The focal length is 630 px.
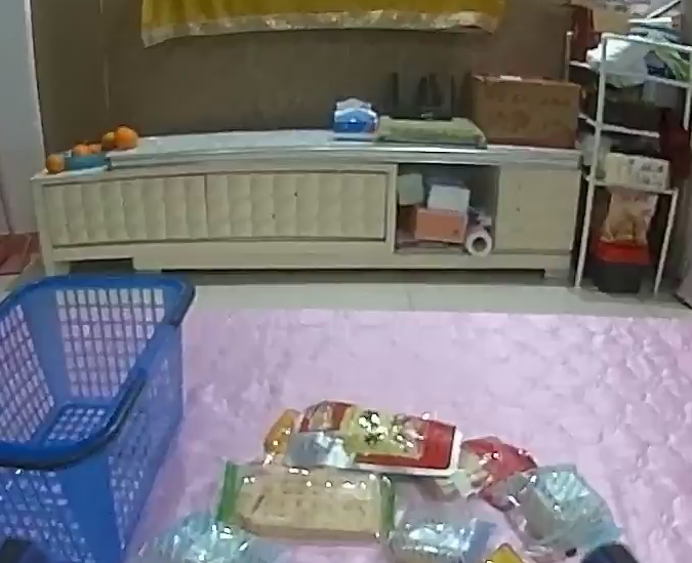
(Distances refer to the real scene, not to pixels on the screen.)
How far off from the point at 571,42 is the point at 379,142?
2.632ft

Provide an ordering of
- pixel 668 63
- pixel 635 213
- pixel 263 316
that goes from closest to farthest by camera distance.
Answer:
pixel 263 316 < pixel 668 63 < pixel 635 213

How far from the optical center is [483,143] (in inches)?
72.81

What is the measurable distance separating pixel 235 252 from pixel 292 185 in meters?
0.284

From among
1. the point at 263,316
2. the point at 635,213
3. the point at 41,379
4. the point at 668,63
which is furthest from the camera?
the point at 635,213

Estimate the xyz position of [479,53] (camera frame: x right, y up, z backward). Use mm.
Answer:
(460, 794, -2045)

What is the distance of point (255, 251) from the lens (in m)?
1.945

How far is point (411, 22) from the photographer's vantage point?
1.934 meters

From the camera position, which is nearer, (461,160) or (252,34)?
(461,160)

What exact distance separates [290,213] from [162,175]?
40.8 centimetres

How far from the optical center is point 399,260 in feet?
6.445

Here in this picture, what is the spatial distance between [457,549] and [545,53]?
6.649 ft

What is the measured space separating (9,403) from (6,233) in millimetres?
2022

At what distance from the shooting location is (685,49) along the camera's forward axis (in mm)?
1633

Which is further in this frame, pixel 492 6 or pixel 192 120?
pixel 192 120

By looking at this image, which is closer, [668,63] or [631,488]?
[631,488]

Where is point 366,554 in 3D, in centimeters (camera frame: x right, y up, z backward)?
(1.6, -19.2, -41.6)

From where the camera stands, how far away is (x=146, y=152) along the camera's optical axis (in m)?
1.867

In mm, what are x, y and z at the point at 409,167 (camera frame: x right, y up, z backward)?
(195, 350, -1902)

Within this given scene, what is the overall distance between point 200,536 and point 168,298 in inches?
9.52

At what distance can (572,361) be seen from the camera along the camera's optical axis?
67.1 cm

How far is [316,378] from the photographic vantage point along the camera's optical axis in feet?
2.094

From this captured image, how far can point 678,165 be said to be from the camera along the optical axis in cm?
176.5
